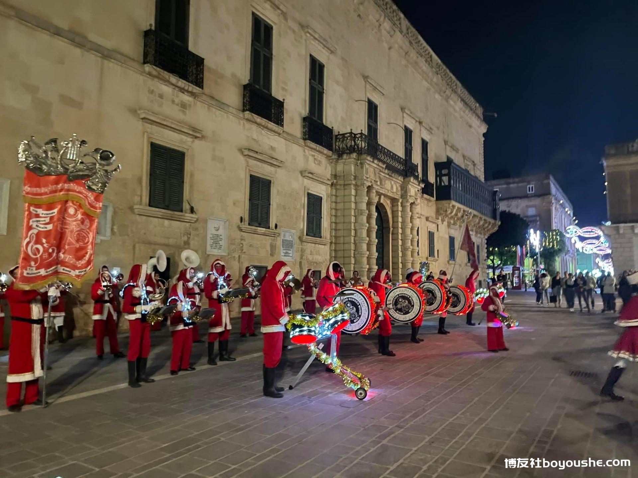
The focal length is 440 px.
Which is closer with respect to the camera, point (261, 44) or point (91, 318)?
point (91, 318)

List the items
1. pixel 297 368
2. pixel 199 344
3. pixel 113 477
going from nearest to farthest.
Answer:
pixel 113 477, pixel 297 368, pixel 199 344

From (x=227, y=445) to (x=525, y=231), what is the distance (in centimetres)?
5283

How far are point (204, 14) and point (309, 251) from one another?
9810 mm

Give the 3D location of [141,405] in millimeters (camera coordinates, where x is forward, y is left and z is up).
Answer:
(5727, 2327, -2192)

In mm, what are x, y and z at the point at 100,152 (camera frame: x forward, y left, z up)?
(6375, 3192, 1265)

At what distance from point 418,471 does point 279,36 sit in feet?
57.3

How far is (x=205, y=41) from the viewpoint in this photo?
14.5 metres

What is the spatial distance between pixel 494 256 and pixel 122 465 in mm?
52718

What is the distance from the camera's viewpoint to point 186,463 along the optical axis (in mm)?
3951

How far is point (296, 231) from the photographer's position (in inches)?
729

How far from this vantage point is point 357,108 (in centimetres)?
2267

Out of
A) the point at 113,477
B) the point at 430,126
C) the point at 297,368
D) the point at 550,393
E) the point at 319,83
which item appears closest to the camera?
the point at 113,477

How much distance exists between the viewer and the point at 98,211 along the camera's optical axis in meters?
6.39

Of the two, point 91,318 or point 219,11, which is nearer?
point 91,318

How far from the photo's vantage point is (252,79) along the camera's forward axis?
16547 millimetres

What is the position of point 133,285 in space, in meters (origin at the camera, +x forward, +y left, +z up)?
(6.98, 2.96, -0.75)

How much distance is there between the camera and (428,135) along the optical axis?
30547 millimetres

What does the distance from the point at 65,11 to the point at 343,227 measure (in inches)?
520

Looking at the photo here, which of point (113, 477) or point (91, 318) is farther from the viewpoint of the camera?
point (91, 318)

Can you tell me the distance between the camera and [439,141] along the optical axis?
32.5m

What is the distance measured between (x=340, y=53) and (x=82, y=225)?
1829 cm

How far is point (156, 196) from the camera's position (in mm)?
13039
